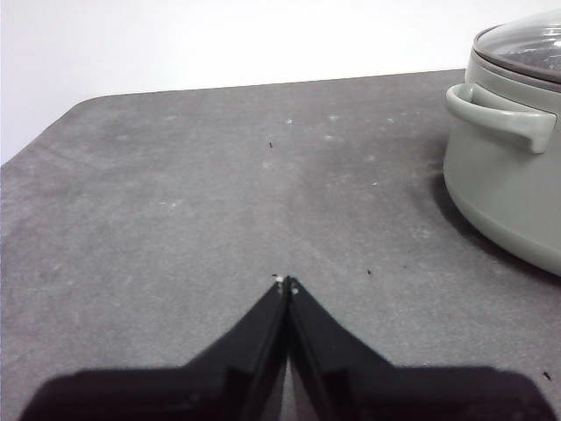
How far off is the spot at pixel (388, 179) from whoever took this picture, in m? Roughly is fine.
=> 0.43
is the camera less than 0.4 metres away from the spot at pixel (513, 204)
Write 1 for yes and 0 for no.
=> 1
In this picture, how far from the camera is the spot at pixel (158, 288), in m? Roughly is fine.
=> 0.31
